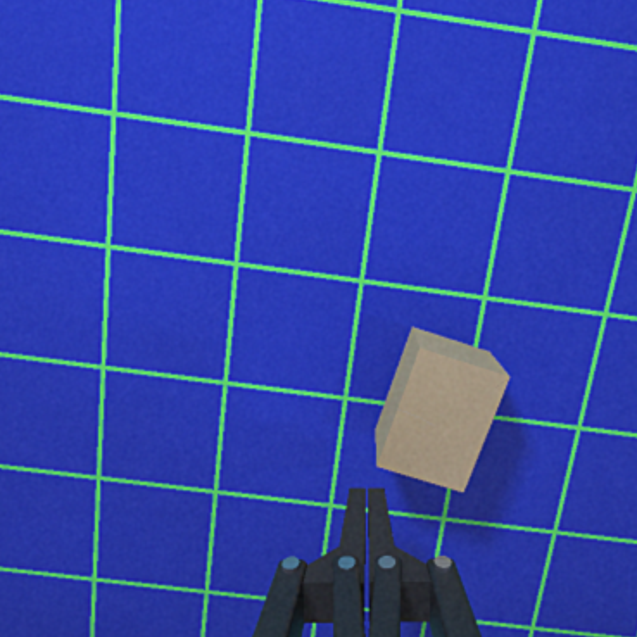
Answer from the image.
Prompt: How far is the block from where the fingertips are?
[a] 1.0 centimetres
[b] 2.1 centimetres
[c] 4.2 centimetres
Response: [c] 4.2 centimetres

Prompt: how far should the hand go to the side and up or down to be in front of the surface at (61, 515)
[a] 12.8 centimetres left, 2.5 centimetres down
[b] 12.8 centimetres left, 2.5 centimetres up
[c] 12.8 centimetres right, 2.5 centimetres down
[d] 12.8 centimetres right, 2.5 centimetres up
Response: [a] 12.8 centimetres left, 2.5 centimetres down

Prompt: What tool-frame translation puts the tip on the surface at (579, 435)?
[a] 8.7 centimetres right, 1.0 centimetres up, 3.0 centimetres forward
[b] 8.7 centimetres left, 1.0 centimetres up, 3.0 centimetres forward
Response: [a] 8.7 centimetres right, 1.0 centimetres up, 3.0 centimetres forward

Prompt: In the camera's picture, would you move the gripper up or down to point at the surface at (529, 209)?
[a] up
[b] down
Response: [a] up

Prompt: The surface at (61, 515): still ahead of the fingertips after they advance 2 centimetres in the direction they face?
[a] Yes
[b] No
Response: [a] Yes

